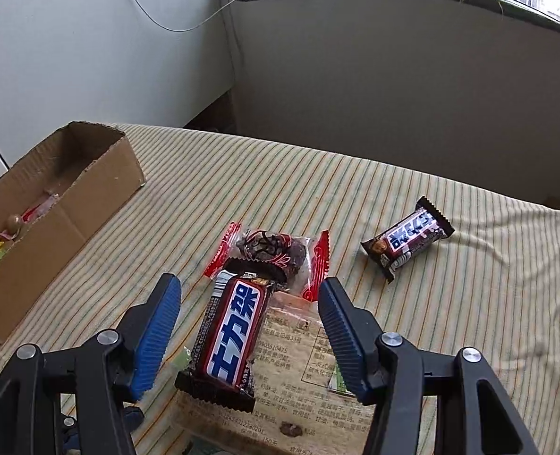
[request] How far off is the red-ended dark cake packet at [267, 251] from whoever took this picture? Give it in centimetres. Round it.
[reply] Approximately 20 centimetres
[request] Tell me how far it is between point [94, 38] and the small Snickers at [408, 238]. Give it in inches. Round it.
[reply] Approximately 21 inches
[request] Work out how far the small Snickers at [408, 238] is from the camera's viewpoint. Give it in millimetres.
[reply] Approximately 203 millimetres
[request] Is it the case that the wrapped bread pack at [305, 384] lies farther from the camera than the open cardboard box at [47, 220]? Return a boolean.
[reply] False
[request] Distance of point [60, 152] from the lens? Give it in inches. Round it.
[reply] Approximately 12 inches
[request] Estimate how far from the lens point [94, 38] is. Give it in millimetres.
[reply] Approximately 333 millimetres
